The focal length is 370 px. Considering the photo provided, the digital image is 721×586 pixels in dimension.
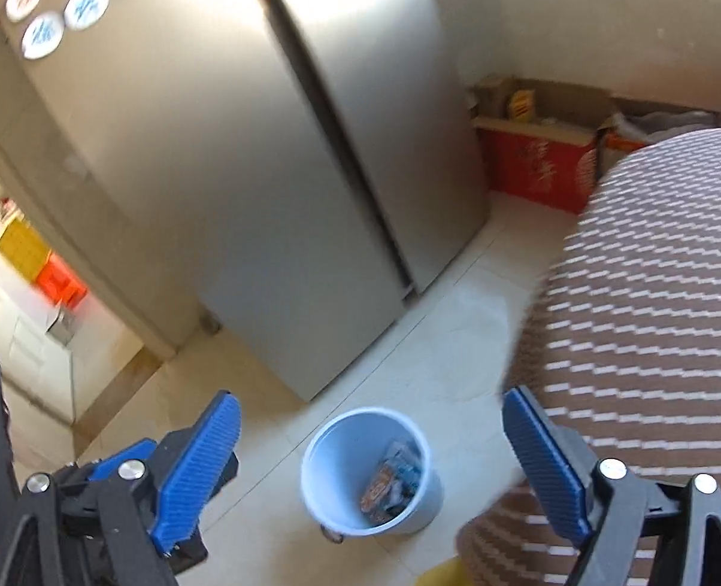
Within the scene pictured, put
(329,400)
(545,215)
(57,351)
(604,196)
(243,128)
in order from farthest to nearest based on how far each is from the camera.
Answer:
(57,351)
(545,215)
(329,400)
(243,128)
(604,196)

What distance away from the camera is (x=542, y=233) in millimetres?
1134

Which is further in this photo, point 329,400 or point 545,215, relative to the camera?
point 545,215

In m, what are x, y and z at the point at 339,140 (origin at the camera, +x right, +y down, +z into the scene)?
(-0.047, -0.335, 0.762)

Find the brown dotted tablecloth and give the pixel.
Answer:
[696, 343]

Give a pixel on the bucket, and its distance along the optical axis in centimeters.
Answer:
[348,449], 73.6 centimeters

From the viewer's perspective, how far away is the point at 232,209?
67.0cm

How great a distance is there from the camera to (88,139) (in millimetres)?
444

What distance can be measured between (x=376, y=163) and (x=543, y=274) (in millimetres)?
608

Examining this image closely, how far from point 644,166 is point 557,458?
10.55 inches

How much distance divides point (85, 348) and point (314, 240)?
214.7 centimetres

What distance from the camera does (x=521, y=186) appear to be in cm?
123.5

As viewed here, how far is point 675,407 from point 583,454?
0.319 ft

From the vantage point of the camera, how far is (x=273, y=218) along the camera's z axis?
73.5 centimetres

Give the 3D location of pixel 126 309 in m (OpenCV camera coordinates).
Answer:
(-0.931, 0.066, 1.252)

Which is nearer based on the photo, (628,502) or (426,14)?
(628,502)

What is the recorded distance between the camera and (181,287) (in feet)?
4.552

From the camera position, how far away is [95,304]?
2328mm

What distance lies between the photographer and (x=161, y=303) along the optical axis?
1.354 metres
